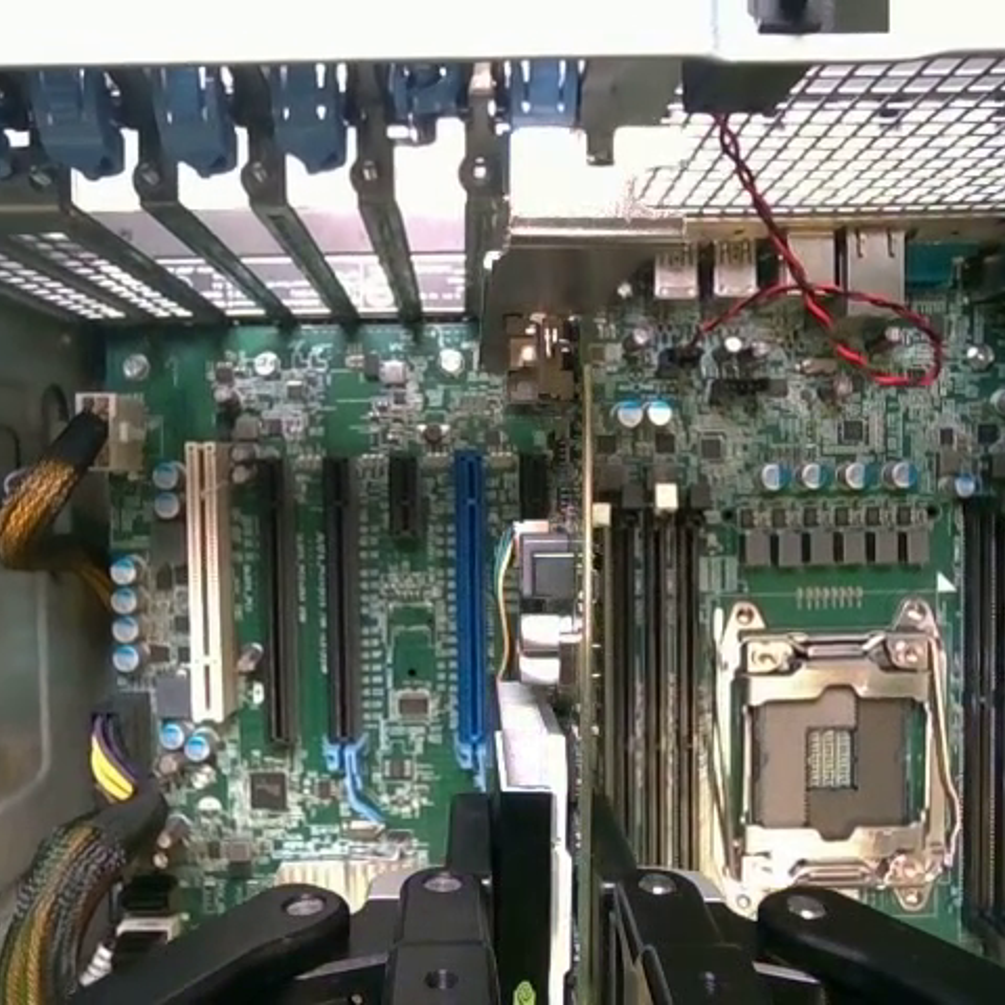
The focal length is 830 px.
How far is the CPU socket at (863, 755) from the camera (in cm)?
27.0
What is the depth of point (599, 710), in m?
0.26
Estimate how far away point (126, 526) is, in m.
0.26
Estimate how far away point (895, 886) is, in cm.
26.5
